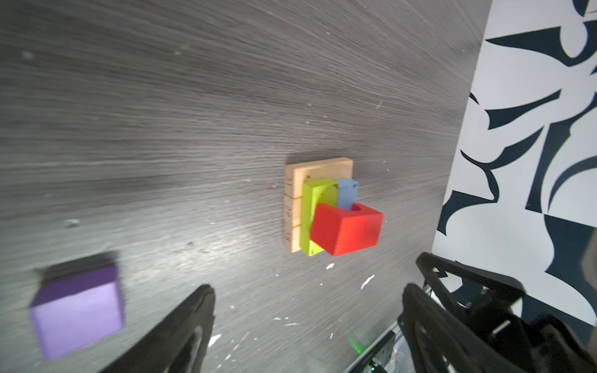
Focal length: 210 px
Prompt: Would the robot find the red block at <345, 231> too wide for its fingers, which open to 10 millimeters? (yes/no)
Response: Yes

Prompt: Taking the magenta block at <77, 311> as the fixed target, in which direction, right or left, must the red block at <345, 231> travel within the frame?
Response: left

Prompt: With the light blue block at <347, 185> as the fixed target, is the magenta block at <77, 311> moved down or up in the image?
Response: up

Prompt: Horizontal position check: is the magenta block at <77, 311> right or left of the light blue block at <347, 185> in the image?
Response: left

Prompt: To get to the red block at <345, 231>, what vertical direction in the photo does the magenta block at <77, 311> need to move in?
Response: up

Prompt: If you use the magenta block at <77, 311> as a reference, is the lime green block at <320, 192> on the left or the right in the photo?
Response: right

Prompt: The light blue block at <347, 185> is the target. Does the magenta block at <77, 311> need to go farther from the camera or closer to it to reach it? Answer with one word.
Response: farther

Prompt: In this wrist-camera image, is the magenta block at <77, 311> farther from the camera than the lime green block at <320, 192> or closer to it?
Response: closer

